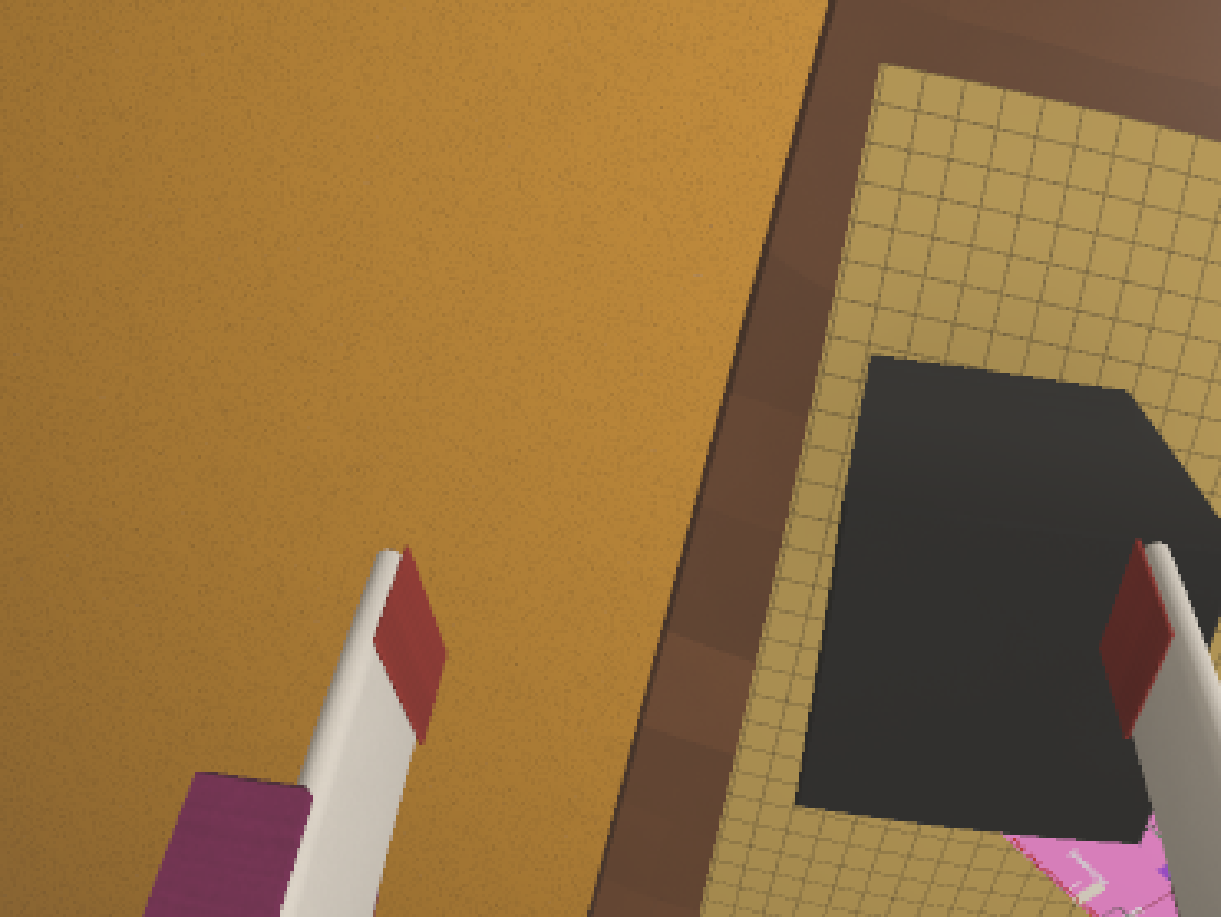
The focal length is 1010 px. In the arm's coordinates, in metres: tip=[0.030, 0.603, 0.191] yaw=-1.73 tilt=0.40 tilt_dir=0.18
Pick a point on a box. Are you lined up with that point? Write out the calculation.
Box: at (994, 601)
Where the gripper would land: (839, 383)
Offset right in the image ≈ 0.031 m
Offset up in the image ≈ -0.009 m
Image right, in the arm's axes = (cos(yaw), sin(yaw)) = (cos(-1.73), sin(-1.73)) = (-0.159, -0.987)
Image up, in the arm's axes = (-sin(yaw), cos(yaw)) = (0.987, -0.159)
Move = offset right × image right + offset up × image up = 0.031 × (-0.159, -0.987) + (-0.009) × (0.987, -0.159) = (-0.014, -0.029) m
Target = tip + move = (0.030, 0.603) + (-0.014, -0.029) = (0.016, 0.574) m
Length of the move = √((-0.014)² + (-0.029)²) = 0.032 m
Lined up (within 0.02 m)? 0.032 ≥ 0.02, so no
